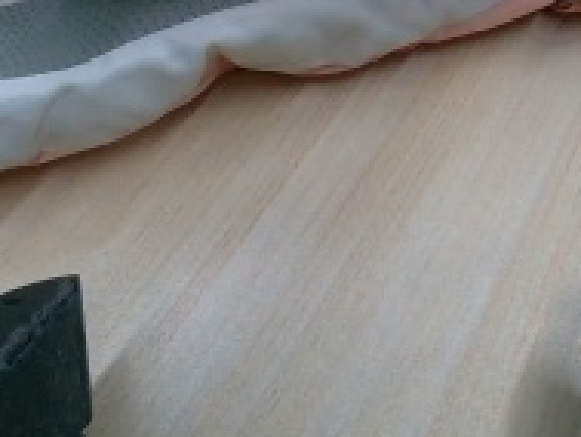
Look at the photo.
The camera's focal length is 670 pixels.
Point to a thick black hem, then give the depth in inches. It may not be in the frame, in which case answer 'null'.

null

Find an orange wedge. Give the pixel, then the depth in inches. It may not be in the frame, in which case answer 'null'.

null

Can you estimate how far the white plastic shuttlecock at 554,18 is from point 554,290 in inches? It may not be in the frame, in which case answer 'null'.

null

Report the depth value at point 170,318. I need it in inches.

About 4.3 in

For this image, determine the depth of point 296,164. I need it in inches.

About 5.0 in

